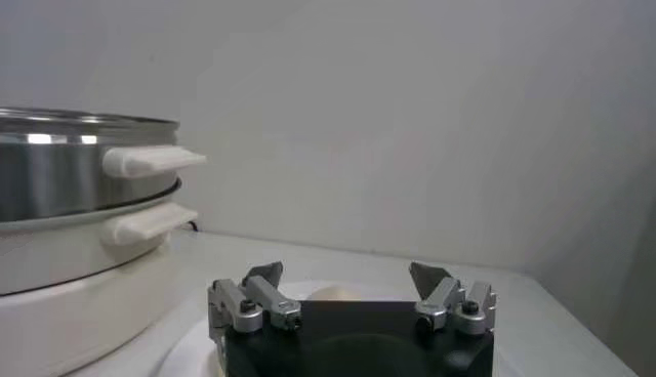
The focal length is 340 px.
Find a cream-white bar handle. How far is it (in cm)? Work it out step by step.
Location: (128, 161)
Edge pixels: (102, 163), (206, 159)
Size in the image = sqrt((206 - 102)^2 + (163 - 159)^2) = 104 px
Real size ≈ 9.0 cm
Depth = focal length * real size / size in the image = 340 * 9.0 / 104 = 29.4 cm
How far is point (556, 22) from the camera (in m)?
0.521
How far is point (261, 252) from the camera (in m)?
0.605
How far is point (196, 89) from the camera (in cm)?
64.1
